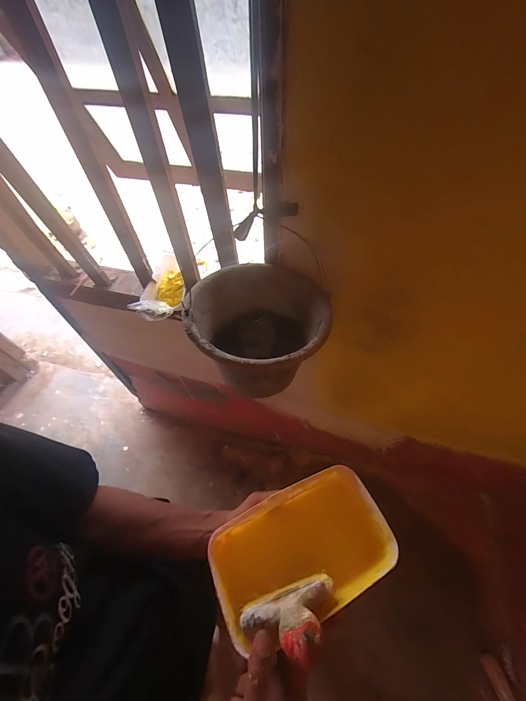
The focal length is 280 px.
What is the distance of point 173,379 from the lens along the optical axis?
3.838 feet

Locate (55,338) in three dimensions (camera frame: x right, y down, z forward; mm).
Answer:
(-1427, -83, 1964)

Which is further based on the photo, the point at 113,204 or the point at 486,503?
the point at 486,503

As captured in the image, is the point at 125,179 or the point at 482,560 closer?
the point at 125,179

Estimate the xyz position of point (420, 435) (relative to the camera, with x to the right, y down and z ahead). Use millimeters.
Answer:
(563, 304, 1016)

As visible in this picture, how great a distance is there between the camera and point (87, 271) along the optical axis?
76.8 cm

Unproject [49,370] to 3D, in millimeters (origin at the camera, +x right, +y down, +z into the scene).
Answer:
(-1305, 120, 1740)

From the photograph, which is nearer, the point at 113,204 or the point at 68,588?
the point at 68,588

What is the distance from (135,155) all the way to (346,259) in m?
0.82

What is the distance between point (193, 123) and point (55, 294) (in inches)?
24.91

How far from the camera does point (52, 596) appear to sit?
234mm

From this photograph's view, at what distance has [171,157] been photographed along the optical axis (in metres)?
0.93

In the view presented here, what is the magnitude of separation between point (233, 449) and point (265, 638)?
4.090 ft

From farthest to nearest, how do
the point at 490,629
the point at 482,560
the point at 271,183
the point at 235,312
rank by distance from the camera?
the point at 482,560 → the point at 490,629 → the point at 235,312 → the point at 271,183

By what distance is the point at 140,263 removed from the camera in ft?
2.30

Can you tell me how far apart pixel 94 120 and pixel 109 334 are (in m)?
0.64

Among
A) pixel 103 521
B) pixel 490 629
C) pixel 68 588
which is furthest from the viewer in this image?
pixel 490 629

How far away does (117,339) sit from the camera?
1021mm

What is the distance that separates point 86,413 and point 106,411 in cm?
9.5

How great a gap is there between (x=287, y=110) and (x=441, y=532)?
1700 millimetres

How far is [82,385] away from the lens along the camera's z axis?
170.2cm

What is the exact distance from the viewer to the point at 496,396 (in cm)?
80.6

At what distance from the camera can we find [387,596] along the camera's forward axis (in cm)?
128.2
